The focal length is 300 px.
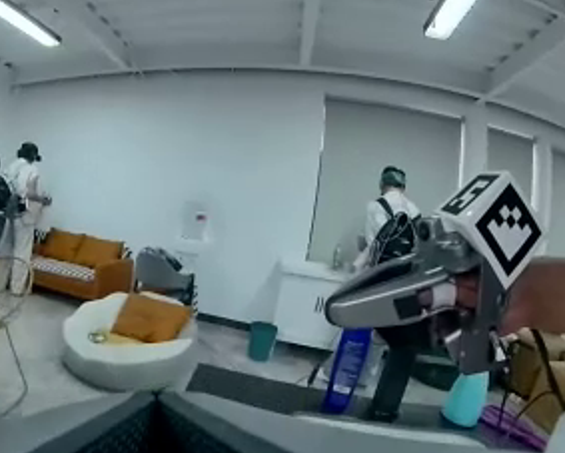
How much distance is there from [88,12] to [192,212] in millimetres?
2286

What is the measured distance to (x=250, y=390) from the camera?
0.587 meters

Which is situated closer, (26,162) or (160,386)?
(160,386)

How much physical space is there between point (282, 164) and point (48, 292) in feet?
9.966

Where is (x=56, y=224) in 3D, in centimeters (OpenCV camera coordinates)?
(-288.4, -6.0, 318.6)

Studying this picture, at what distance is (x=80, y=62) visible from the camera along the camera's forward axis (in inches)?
120.68

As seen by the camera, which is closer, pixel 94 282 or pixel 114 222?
pixel 94 282

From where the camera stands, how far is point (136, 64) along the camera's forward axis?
3081mm

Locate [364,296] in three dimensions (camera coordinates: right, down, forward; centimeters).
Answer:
(8.2, 6.6, 30.8)

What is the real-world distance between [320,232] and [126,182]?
2.300 metres

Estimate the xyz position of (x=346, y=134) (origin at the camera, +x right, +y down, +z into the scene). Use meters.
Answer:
(0.728, -0.997, 3.470)

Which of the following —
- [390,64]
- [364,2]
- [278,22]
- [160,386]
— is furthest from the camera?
[390,64]

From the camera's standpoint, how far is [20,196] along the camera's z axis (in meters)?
2.271

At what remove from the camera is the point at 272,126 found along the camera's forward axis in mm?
3338

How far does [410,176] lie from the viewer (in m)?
3.525

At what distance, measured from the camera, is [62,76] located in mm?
3064

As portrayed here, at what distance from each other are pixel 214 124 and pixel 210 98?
31.9 cm

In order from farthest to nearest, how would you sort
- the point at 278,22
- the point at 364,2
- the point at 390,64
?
the point at 390,64 → the point at 278,22 → the point at 364,2

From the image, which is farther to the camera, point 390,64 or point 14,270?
point 390,64

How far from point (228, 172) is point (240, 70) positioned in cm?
120.0

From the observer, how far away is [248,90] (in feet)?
10.889

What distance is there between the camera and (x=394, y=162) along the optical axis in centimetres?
351.3

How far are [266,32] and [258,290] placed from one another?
267.4cm
